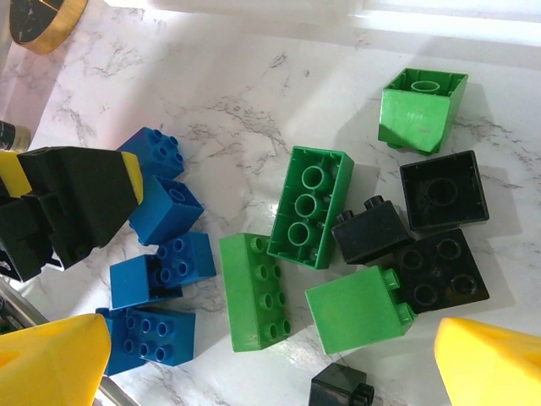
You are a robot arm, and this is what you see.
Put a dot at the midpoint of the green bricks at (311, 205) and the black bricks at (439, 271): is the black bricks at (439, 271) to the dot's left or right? right
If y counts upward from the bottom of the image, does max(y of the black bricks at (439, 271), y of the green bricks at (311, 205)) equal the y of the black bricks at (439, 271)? no
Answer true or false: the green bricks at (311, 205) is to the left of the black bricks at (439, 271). true
